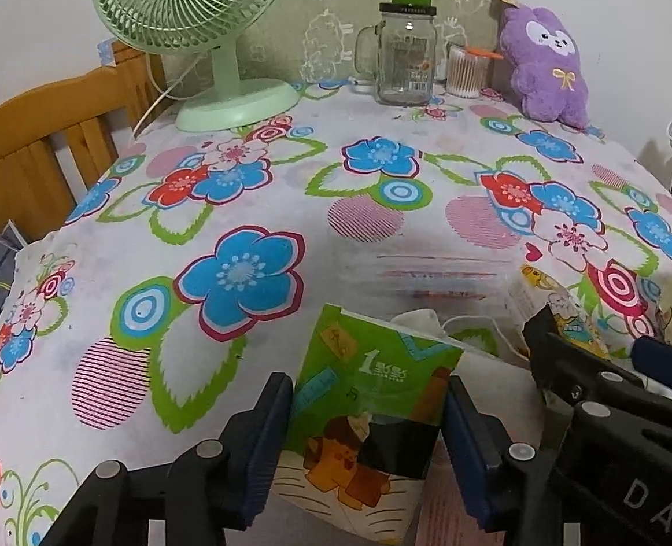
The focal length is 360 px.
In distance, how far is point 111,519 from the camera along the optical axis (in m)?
0.048

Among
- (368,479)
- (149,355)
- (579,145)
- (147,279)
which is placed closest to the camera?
(368,479)

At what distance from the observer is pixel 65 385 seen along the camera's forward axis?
0.158 metres

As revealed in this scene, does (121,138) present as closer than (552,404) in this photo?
No

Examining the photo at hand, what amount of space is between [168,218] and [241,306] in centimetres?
12.4

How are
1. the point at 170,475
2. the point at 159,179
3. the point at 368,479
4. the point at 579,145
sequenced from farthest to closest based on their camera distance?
the point at 579,145 > the point at 159,179 > the point at 368,479 > the point at 170,475

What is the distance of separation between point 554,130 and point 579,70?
5.13 inches

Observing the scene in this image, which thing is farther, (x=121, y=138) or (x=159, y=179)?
(x=121, y=138)

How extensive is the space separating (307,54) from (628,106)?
656 mm

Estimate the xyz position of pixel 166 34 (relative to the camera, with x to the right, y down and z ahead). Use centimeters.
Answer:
(-17.9, -24.6, 27.6)

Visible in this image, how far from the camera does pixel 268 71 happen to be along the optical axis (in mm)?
506

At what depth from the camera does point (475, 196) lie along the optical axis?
0.266 meters

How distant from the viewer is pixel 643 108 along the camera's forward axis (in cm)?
49.3

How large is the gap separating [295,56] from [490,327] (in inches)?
20.12

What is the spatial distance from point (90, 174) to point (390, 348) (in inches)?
28.10

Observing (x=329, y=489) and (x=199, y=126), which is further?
(x=199, y=126)

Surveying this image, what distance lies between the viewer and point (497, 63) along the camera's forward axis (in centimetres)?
47.5

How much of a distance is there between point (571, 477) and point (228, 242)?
0.230m

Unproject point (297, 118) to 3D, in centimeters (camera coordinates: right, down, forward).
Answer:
(-4.8, -18.4, 39.6)

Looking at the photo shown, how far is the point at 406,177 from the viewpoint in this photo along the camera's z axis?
28.8 centimetres

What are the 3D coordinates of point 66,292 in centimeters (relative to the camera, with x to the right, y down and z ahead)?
(-20.4, 1.1, 21.2)

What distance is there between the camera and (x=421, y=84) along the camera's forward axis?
15.56 inches

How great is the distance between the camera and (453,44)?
46.8 cm
